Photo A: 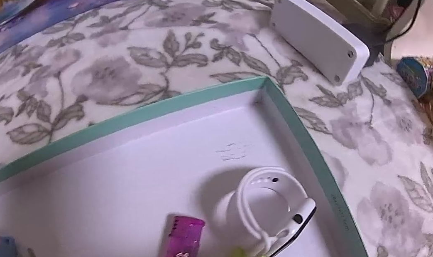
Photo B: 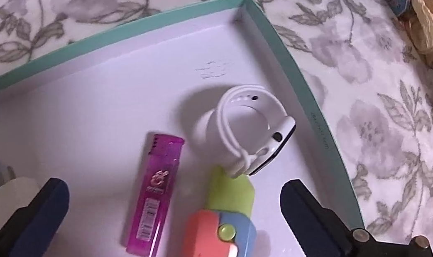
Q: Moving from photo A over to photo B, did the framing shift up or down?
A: down
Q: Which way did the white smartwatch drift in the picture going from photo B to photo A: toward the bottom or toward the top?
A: toward the bottom
